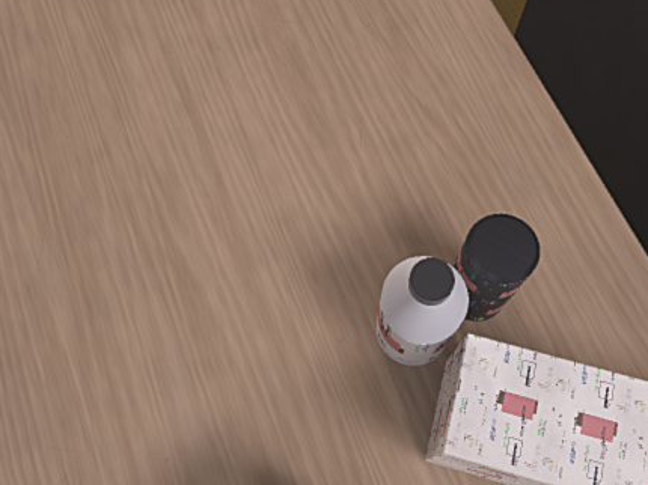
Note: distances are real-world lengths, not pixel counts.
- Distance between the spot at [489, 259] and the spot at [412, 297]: 6.4 centimetres
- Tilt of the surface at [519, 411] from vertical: 90 degrees
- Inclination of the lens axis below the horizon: 72 degrees
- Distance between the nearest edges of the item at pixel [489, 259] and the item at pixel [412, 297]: 0.6 centimetres
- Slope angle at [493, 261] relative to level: 0 degrees
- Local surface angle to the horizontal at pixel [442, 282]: 0 degrees
